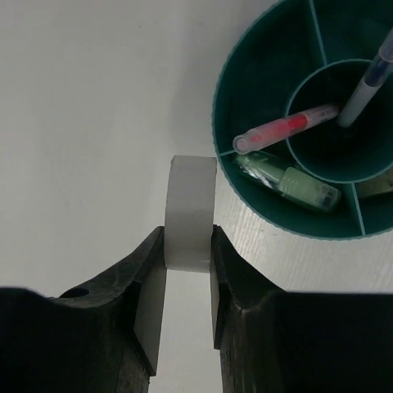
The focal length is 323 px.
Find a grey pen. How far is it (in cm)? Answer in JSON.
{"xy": [387, 57], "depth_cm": 13.3}
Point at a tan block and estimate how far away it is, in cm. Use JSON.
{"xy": [392, 178], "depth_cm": 21.1}
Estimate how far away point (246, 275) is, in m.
0.089
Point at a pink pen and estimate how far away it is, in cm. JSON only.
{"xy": [284, 130], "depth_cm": 15.0}
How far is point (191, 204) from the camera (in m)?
0.135
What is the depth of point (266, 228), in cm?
30.8
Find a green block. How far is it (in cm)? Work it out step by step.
Pixel: (292, 184)
Endpoints: (235, 154), (335, 206)
Span in pixels = √((335 - 235)² + (206 - 154)²) = 113 px
Actual span ≈ 8.2 cm
Depth = focal length · actual span / span in pixels = 323 · 8.2 / 113 = 23.4 cm
